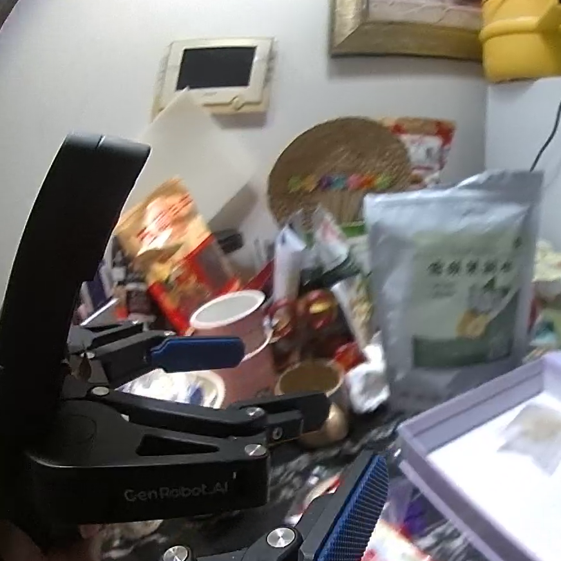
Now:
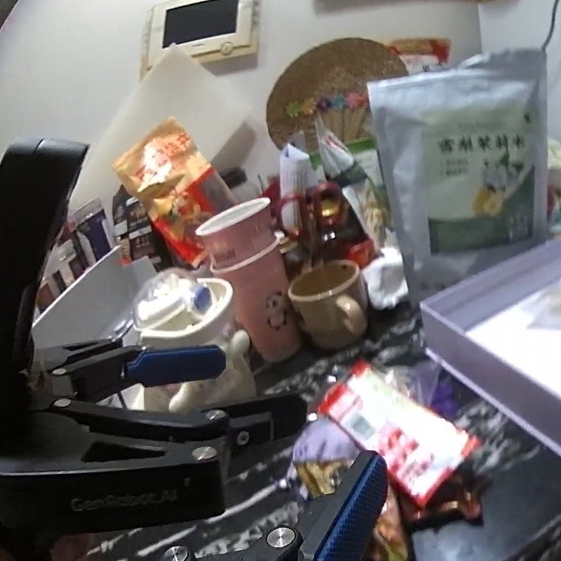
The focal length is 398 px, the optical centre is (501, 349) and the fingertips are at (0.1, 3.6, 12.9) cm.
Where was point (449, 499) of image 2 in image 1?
out of view
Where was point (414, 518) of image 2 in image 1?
out of view
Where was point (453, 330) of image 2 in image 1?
[427, 452]
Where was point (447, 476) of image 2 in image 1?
out of view
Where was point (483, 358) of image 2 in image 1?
[452, 481]
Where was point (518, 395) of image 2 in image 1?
[480, 520]
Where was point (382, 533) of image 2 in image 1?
out of view
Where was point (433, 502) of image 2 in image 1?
out of view
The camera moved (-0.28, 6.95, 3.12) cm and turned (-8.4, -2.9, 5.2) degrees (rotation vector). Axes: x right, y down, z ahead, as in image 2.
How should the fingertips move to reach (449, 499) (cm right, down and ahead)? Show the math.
Match in image 1: out of view, so can't triangulate
Estimated depth: about 25.3 cm
Right of the camera: about -3.5 cm
Down from the camera: about 10.1 cm
Offset = (right, down, depth) - fingertips = (-3.5, 10.1, 25.3) - (0.1, 3.6, 12.9) = (-3.6, 6.5, 12.4) cm
Between the fingers? no
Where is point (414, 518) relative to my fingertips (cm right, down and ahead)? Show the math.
Match in image 1: out of view, so can't triangulate
Estimated depth: about 24.7 cm
Right of the camera: about -5.9 cm
Down from the camera: about 11.4 cm
Offset = (right, down, depth) - fingertips = (-5.9, 11.4, 24.7) - (0.1, 3.6, 12.9) = (-6.0, 7.8, 11.8) cm
Between the fingers? no
